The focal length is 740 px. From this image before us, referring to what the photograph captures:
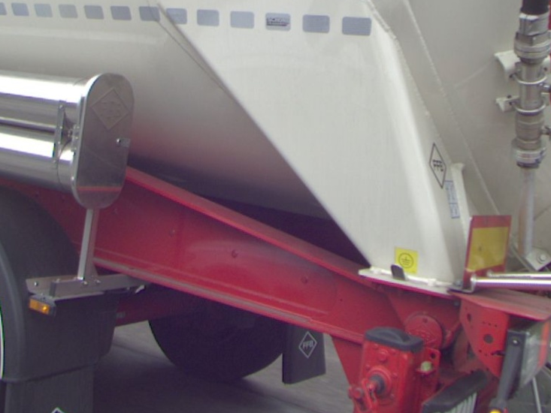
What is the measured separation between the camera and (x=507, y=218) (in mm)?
2071

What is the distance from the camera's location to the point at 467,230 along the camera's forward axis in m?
2.37

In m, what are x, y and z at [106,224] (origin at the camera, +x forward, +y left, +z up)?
(2.55, 0.59, -0.06)

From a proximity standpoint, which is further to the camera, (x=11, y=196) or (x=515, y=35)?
(x=11, y=196)

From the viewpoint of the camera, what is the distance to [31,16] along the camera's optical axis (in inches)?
108

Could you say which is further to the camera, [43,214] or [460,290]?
[460,290]

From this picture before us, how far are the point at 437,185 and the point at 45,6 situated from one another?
5.16 feet

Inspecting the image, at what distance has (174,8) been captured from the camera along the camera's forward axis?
2370 mm

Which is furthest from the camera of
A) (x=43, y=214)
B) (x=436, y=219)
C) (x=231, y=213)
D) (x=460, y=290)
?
(x=231, y=213)

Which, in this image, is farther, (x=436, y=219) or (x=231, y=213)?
(x=231, y=213)

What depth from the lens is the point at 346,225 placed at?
8.41 ft

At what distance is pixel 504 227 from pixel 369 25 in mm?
659

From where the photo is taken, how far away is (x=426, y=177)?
2349 millimetres

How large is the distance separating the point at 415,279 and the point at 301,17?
208 centimetres

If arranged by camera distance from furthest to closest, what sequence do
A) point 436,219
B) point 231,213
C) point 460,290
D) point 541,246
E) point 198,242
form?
point 231,213 > point 460,290 > point 198,242 > point 436,219 > point 541,246

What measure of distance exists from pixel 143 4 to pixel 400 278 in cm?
218

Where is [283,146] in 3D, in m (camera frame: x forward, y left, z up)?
(2.48, -0.02, 0.20)

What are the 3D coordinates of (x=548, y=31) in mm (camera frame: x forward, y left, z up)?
(1812, -662, 413)

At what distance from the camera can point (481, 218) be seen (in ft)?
7.59

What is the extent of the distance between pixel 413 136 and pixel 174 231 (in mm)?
1054

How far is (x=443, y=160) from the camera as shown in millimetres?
2246

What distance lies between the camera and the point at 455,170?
226cm

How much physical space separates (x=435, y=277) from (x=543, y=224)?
1885 mm
